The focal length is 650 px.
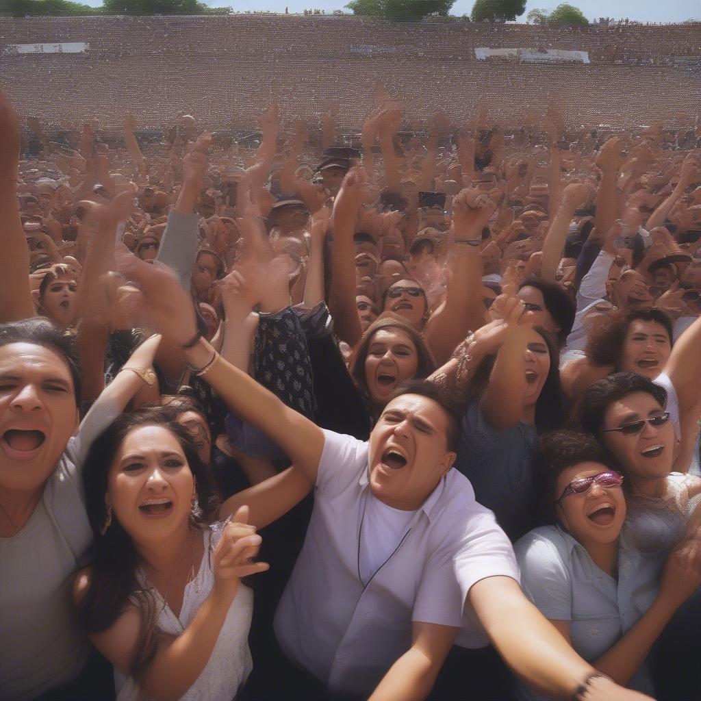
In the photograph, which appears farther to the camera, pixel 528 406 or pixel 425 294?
pixel 425 294

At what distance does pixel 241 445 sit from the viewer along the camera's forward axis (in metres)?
1.74

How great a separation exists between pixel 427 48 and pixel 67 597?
25.2 m

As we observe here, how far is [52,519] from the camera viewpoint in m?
1.39

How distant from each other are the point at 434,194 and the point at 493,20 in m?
31.9

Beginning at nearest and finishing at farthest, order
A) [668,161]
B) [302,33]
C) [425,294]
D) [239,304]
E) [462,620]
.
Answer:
[462,620] → [239,304] → [425,294] → [668,161] → [302,33]

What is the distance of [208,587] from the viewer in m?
1.42

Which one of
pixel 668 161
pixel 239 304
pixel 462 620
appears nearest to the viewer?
pixel 462 620

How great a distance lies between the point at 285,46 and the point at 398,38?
432cm

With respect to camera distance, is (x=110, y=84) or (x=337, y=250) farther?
(x=110, y=84)

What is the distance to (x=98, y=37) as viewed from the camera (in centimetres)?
2238

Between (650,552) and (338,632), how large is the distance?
75 centimetres

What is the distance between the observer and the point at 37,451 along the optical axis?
4.48 feet

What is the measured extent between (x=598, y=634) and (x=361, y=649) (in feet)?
1.73

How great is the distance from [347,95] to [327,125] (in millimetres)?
14794

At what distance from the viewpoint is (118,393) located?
62.3 inches

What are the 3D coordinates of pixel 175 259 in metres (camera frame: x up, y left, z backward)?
(0.27, 0.51, -1.90)

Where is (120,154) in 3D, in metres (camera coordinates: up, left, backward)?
(3.05, 3.59, -10.12)

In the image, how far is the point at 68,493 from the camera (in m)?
1.44

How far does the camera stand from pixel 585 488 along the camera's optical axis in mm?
1500

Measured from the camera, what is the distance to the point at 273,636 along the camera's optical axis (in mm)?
1667

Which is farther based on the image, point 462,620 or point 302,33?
point 302,33

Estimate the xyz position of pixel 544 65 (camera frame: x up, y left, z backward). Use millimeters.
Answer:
(9672, -6584, -22062)
